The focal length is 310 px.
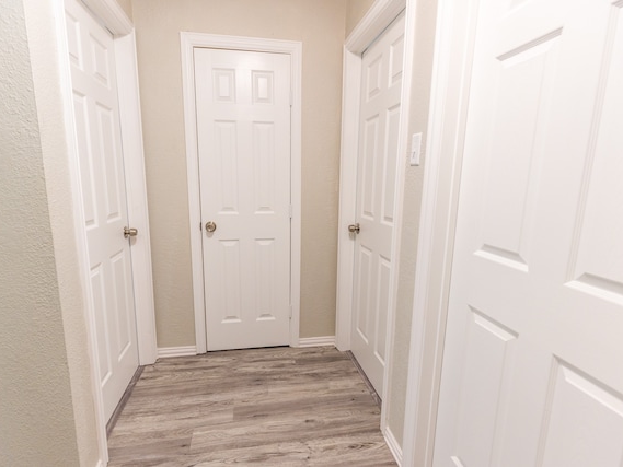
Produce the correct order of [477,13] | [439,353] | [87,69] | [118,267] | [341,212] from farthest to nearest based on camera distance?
[341,212]
[118,267]
[87,69]
[439,353]
[477,13]

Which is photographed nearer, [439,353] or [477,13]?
[477,13]

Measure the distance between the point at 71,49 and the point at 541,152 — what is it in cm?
171

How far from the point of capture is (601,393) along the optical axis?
0.68 metres

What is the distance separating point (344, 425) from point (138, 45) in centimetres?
239

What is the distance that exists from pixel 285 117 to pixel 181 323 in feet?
5.08

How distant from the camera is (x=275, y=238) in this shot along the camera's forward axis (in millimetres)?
2156

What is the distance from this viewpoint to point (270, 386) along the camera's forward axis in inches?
73.5

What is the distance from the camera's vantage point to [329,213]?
2194 millimetres

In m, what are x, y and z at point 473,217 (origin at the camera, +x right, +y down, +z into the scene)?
(0.51, -0.05, 1.01)

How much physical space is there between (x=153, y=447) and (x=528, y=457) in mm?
1474

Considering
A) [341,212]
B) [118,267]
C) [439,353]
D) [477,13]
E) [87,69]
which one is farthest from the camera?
[341,212]

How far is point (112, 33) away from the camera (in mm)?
1686

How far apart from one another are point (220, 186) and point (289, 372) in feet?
4.20

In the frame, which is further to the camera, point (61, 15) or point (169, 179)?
point (169, 179)

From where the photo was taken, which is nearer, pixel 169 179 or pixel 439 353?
pixel 439 353

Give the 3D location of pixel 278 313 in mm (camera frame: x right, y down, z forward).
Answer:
(-241, 578, 2254)

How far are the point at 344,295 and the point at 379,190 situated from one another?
2.75 ft

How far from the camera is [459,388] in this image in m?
1.10

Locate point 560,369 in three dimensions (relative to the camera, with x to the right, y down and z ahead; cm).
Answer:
(59, 33, 77)

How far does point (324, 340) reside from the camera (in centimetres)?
235

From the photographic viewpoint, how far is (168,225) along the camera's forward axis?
199 centimetres

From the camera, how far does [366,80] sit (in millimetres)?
1890
